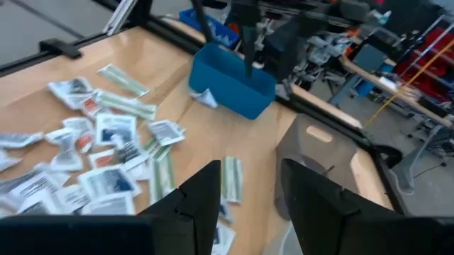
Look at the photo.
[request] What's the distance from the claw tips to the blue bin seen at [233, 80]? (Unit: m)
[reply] 0.364
